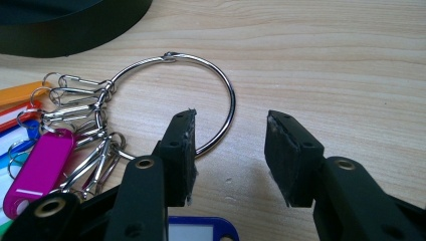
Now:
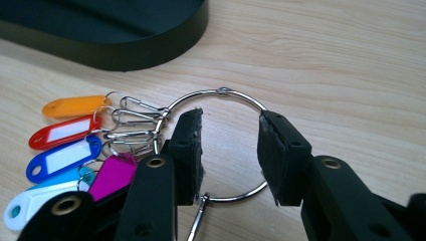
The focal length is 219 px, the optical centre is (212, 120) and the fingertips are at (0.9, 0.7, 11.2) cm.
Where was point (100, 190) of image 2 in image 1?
[33, 168]
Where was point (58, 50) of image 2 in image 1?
out of view
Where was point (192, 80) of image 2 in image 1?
[138, 53]
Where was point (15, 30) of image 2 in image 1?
out of view
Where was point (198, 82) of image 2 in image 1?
[144, 54]
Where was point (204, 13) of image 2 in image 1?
out of view
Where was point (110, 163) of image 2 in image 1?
[45, 140]
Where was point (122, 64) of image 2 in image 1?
[61, 47]
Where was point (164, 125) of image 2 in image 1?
[108, 99]
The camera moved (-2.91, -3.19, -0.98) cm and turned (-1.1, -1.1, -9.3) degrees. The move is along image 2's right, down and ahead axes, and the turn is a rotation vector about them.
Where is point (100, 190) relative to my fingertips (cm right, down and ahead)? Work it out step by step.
Match in image 1: (33, 168)
Lens distortion: small
Corrected for the turn = (33, 168) rotated by (1.1, 1.1, 9.3) degrees = (35, 134)
Disparity in x = 35 - 100 = -65 px
Pixels from centre = 35 - 212 = -177 px
Depth = (focal length * move right - pixels from centre * move ahead) / disparity = (219 * (-2.91) - (-177) * (-0.98)) / (-65) = (-637.29 - 173.46) / (-65) = -810.75 / (-65) = 12.5 cm
Right of the camera = (x - centre x) * depth / focal length = (100 - 212) * 12.5 / 219 = -6.4 cm
Down from the camera = (y - centre y) * depth / focal length = (190 - 120) * 12.5 / 219 = 4.0 cm
From the fingertips = (right, down, depth) - fingertips = (-6.4, 4.0, 12.5) - (0.9, 0.7, 11.2) = (-7.3, 3.3, 1.3) cm
Would the fingertips close on that exact spot? no
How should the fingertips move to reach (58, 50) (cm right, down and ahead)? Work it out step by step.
Match in image 1: out of view, so can't triangulate
Estimated depth: about 18.3 cm
Right of the camera = (x - centre x) * depth / focal length = (58 - 212) * 18.3 / 219 = -12.9 cm
Down from the camera = (y - centre y) * depth / focal length = (50 - 120) * 18.3 / 219 = -5.8 cm
From the fingertips = (right, down, depth) - fingertips = (-12.9, -5.8, 18.3) - (0.9, 0.7, 11.2) = (-13.8, -6.5, 7.1) cm
Would the fingertips close on that exact spot? no
